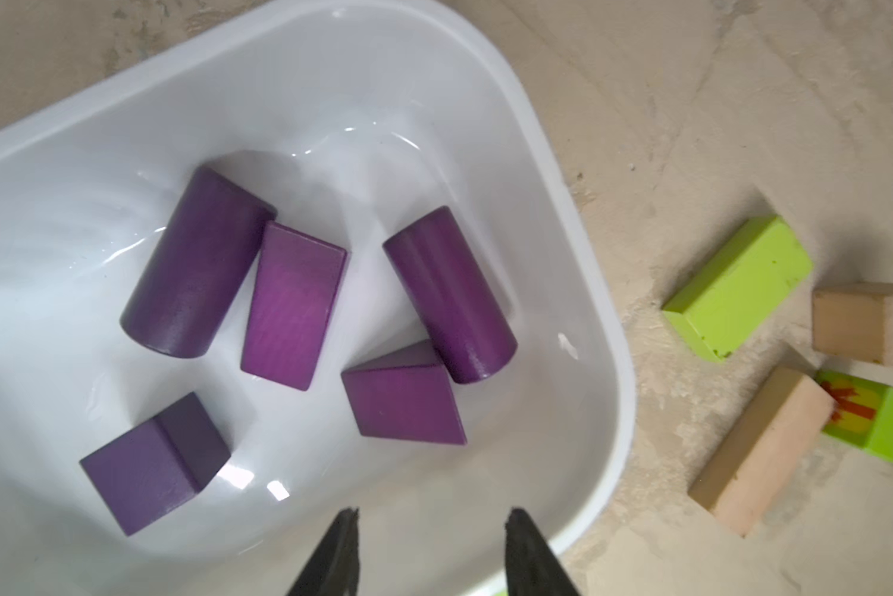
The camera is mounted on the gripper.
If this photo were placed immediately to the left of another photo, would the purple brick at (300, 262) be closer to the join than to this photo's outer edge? No
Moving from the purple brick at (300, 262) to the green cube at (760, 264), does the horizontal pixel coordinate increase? Yes
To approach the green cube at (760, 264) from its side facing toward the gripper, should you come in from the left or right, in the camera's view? Left
